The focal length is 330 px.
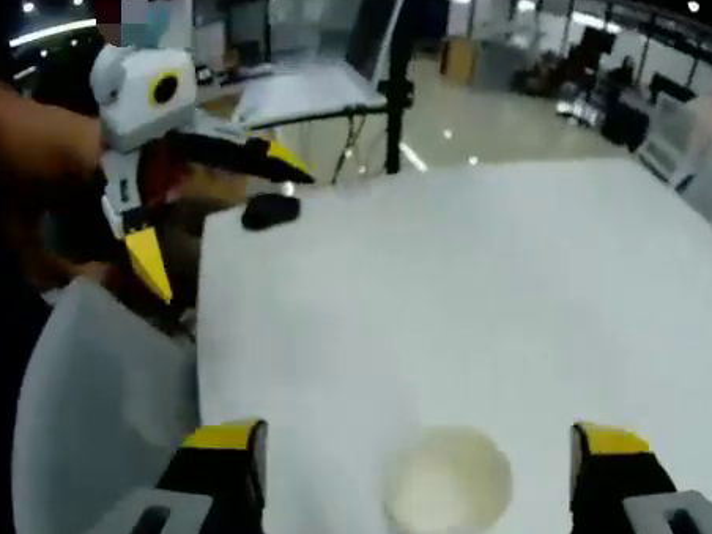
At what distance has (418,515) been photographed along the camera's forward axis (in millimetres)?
137

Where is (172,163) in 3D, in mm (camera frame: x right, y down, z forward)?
(-164, -90, 252)

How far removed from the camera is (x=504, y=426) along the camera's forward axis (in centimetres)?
26.5

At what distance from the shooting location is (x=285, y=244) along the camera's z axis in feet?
1.584

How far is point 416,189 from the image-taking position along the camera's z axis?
1.917ft

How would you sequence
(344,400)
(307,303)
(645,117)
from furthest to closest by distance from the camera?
1. (645,117)
2. (307,303)
3. (344,400)

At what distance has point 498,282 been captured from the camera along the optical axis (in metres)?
0.406

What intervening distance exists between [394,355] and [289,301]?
0.479 ft

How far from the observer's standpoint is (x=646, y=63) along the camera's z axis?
2.822 meters

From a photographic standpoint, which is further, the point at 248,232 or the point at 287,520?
the point at 248,232

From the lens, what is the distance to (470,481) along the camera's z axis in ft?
0.484

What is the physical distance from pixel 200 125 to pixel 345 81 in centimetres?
48.0

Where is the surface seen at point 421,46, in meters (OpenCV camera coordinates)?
(0.963, -3.847, 4.801)

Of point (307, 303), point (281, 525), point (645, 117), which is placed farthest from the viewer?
point (645, 117)

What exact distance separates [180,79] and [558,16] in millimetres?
5829

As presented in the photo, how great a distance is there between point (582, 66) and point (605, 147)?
139.7cm

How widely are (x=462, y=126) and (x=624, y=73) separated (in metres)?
2.795

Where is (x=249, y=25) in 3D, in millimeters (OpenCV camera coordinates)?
(-2107, -4264, 4619)

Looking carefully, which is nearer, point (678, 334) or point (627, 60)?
point (678, 334)

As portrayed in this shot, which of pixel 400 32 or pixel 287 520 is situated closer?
pixel 287 520

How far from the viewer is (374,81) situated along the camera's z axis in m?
0.493

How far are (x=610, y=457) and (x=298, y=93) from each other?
68.6 centimetres

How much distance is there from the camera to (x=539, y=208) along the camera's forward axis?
21.08 inches
